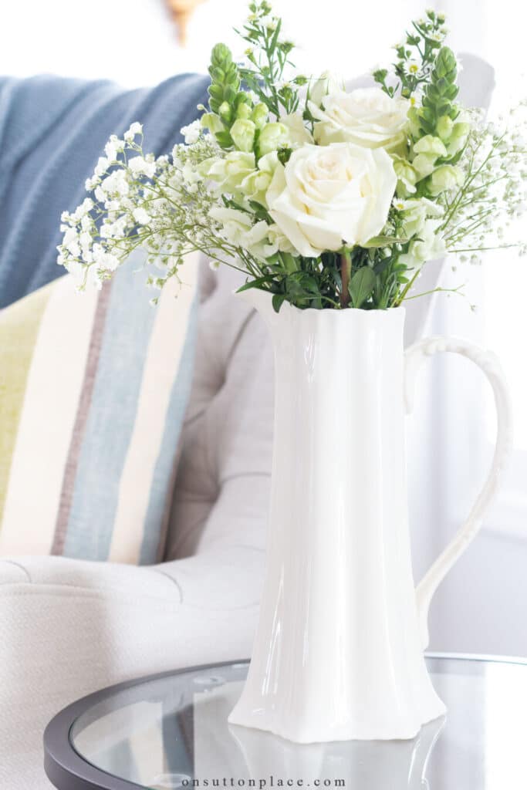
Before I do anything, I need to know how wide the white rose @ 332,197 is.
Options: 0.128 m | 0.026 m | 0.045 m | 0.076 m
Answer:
0.076 m
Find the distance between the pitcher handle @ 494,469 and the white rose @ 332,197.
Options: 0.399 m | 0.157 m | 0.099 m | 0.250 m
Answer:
0.250 m
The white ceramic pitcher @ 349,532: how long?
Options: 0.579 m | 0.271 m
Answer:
0.271 m
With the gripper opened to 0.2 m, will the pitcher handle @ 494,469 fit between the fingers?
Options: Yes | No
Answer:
Yes
